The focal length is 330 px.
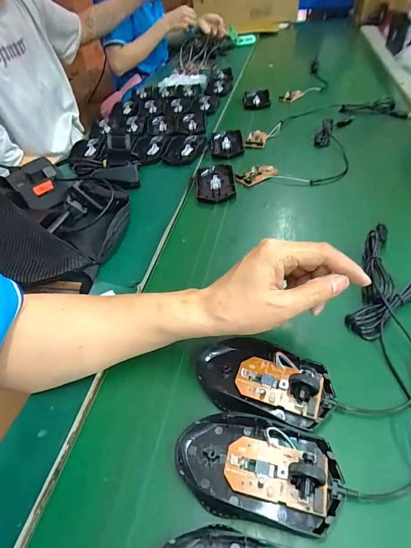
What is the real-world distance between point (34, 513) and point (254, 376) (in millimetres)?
189

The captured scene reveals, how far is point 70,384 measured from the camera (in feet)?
0.985

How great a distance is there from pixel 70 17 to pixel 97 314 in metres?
1.159

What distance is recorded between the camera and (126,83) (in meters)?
1.430

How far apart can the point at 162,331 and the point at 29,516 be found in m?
0.155

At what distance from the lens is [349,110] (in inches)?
28.37

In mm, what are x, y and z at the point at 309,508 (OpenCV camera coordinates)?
(68, 154, 218)

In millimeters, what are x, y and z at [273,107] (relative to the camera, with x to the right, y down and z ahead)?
(161, -394, 790)

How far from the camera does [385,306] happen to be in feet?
1.068

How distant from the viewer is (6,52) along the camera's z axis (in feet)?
2.498

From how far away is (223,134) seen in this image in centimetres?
68.7

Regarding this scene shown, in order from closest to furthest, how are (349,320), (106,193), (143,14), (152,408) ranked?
(152,408) → (349,320) → (106,193) → (143,14)

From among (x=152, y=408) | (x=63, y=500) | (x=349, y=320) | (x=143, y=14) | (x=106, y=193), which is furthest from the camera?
(x=143, y=14)

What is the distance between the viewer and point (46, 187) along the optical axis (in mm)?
512

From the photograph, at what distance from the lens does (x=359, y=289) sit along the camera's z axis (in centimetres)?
33.9

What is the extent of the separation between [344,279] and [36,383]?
0.903 feet

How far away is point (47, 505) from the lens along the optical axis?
24.1cm

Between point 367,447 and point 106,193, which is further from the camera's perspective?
point 106,193

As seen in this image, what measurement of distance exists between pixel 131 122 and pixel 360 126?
51.2cm

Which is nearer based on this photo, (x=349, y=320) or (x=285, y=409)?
(x=285, y=409)

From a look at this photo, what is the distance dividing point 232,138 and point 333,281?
1.625 ft

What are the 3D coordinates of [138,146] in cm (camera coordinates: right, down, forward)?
(-13.3, -25.3, 66.1)

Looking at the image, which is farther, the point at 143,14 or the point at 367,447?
the point at 143,14
